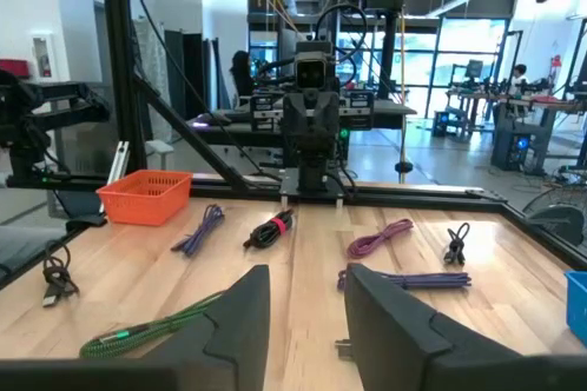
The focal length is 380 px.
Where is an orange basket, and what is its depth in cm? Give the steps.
Location: (143, 199)
Edge pixels: (99, 195), (187, 200)
Size in the image = sqrt((187 - 99)^2 + (200 - 195)^2) = 88 px
True size ≈ 15.4 cm
Depth = focal length * true size / size in the image = 380 * 15.4 / 88 = 66.5 cm
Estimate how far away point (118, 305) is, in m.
0.418
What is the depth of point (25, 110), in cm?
73.9
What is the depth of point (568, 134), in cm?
446.9
